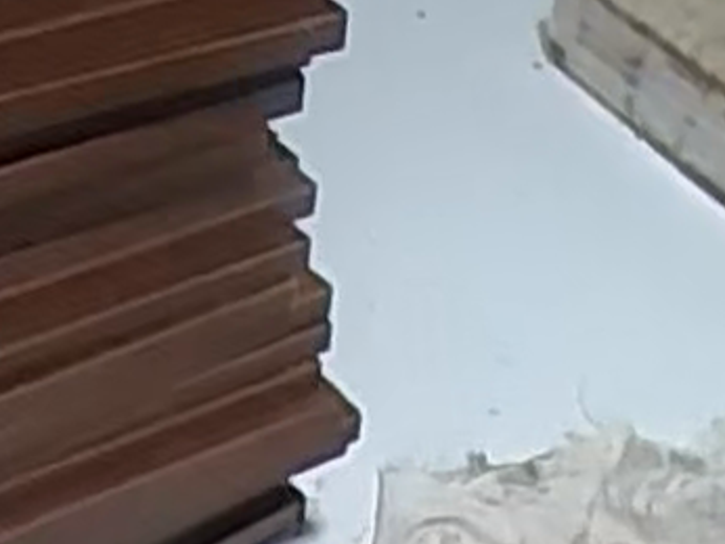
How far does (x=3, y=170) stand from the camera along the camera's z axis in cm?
44.5

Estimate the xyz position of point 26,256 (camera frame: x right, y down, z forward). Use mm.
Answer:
(-96, -4, 471)

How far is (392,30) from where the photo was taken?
3.436ft

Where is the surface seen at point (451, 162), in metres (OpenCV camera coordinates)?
(0.055, -0.068, 1.033)

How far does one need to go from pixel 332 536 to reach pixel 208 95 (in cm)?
24.6

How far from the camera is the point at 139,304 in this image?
0.507 meters

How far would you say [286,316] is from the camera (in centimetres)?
54.9

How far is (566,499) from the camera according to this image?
2.234 feet

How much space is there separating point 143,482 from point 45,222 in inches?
4.34

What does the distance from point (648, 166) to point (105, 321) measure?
48.8 cm

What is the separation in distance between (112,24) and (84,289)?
88 mm

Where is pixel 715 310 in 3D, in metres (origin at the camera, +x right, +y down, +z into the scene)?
(0.189, 0.021, 0.888)

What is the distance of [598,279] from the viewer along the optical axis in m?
0.959

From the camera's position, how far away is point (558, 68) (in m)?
0.967

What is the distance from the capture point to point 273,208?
0.530 meters

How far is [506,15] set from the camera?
3.404ft

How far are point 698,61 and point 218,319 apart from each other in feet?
1.363
